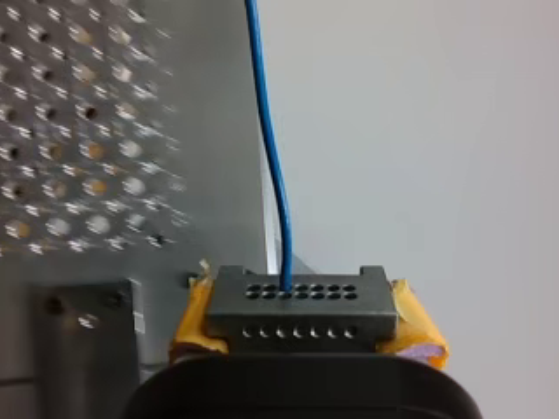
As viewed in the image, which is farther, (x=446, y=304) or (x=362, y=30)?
(x=446, y=304)

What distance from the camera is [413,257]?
347 millimetres

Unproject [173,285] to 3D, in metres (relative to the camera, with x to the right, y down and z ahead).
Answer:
(-0.059, 0.042, 0.293)

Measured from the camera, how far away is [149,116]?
291 mm

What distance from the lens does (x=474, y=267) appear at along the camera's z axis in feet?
1.169

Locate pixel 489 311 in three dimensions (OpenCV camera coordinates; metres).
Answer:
(0.146, 0.071, 0.360)

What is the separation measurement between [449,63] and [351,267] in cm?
14.9

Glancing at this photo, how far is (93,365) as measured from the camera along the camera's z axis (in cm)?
28.1

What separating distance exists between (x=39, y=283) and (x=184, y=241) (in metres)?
0.078

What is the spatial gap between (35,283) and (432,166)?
248mm

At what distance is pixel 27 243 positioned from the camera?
0.920ft

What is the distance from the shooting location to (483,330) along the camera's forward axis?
0.359 meters

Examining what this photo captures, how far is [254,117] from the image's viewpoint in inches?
11.83

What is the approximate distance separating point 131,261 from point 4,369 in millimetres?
85

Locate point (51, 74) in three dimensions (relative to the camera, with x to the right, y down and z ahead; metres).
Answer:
(-0.120, -0.071, 0.284)

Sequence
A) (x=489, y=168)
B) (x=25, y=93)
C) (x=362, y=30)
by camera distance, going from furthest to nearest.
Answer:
(x=489, y=168) → (x=362, y=30) → (x=25, y=93)

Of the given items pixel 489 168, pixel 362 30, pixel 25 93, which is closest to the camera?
pixel 25 93

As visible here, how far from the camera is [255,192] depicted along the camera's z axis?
30.1 centimetres

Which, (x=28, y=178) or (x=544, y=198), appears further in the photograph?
(x=544, y=198)

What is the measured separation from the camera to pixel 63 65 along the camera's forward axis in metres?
0.283

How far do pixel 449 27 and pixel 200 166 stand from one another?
18.9cm

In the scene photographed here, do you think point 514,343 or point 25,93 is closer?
point 25,93

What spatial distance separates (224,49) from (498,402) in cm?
29.7
